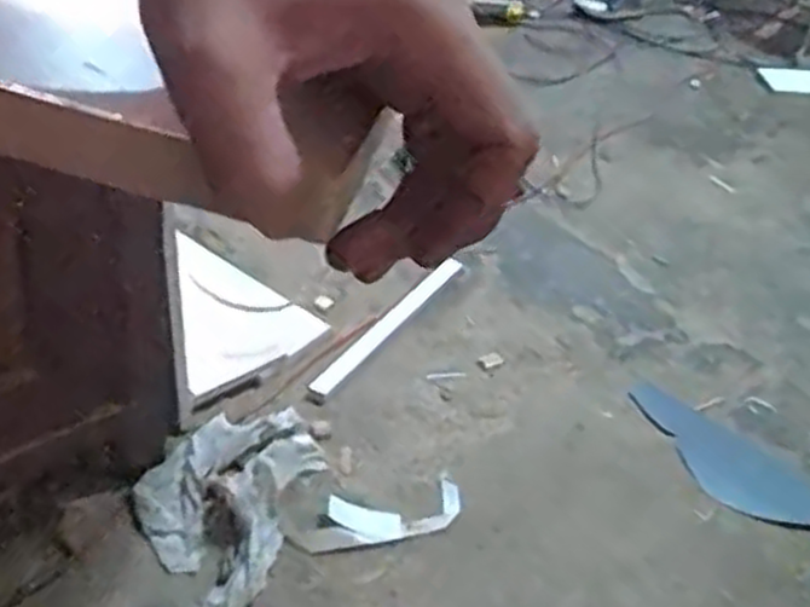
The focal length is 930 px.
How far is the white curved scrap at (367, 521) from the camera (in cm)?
120.7
